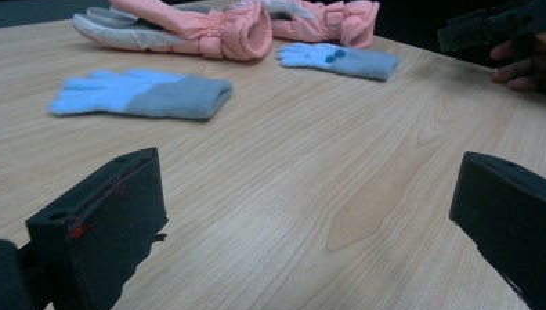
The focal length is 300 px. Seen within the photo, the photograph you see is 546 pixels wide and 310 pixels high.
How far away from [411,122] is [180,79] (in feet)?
0.68

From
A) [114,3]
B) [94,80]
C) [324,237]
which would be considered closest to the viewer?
[324,237]

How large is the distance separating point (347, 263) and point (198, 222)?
79 millimetres

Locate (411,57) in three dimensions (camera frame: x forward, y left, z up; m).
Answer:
(0.390, -0.183, 0.129)

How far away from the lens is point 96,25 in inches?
12.54

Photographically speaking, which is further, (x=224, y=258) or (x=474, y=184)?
(x=224, y=258)

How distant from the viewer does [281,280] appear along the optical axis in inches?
5.38

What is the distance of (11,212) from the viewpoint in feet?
0.52

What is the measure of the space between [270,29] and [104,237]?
1.115 ft

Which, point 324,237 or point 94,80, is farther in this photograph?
point 94,80

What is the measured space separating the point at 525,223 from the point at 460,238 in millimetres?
110

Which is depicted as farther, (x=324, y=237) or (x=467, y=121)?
(x=467, y=121)

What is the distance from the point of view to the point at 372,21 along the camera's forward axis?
0.37 m

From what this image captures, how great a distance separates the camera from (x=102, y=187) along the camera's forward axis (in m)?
0.07

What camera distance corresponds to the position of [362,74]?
0.32 metres

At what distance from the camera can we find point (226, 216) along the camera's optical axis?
0.536 ft

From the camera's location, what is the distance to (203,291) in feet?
0.43

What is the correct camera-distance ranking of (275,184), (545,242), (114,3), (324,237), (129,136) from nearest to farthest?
(545,242)
(324,237)
(275,184)
(129,136)
(114,3)

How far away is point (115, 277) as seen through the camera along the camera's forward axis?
0.229 ft

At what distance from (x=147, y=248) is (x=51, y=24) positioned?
0.46 m

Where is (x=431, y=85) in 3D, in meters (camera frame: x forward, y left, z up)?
(0.323, -0.175, 0.077)

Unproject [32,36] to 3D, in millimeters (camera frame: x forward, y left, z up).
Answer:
(360, 287, 141)
